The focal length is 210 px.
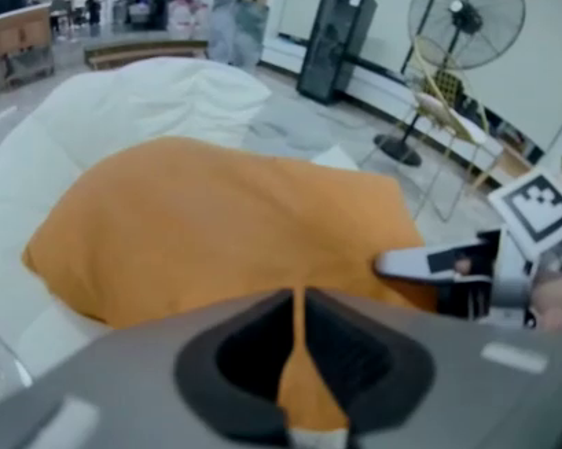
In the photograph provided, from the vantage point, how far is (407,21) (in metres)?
1.202

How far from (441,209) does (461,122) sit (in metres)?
0.654

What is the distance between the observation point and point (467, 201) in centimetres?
113.0

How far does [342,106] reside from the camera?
1.778 m

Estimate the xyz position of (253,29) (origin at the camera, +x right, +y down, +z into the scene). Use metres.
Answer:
(-0.376, -2.285, 1.801)

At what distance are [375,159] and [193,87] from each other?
1.082 meters

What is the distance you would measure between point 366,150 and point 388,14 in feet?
5.439

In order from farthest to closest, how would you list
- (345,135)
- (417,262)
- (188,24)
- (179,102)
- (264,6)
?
1. (188,24)
2. (264,6)
3. (345,135)
4. (179,102)
5. (417,262)

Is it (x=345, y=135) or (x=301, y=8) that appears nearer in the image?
(x=345, y=135)

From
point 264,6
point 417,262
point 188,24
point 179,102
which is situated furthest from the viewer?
point 188,24

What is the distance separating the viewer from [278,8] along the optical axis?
1767mm

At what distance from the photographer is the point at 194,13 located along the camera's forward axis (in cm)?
183.8

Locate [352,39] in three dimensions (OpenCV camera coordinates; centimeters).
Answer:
(56.8, -148.6, 120.5)

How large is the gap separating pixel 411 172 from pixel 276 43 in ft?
7.549

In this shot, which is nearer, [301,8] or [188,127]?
[188,127]

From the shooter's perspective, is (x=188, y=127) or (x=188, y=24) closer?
(x=188, y=127)

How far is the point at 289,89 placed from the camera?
5.752ft

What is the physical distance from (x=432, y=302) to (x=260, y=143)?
54.5cm

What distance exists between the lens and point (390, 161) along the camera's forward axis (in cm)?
121.0

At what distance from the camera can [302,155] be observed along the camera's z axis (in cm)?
54.8

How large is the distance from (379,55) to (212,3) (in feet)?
8.166

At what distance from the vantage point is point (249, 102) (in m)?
0.580

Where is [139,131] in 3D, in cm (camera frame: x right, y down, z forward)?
(-38.1, -23.2, 45.8)
